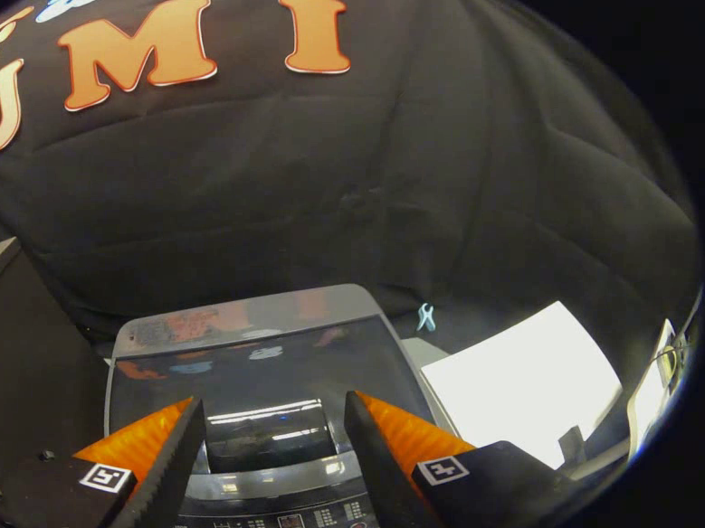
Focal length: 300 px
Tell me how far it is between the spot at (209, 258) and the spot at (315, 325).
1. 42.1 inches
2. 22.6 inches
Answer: 2
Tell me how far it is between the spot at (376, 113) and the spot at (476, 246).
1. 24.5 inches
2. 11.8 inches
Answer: 1
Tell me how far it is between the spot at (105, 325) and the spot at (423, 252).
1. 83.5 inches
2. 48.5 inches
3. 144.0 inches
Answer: 2
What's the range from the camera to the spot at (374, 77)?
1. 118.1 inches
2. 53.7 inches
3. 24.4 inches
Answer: 3
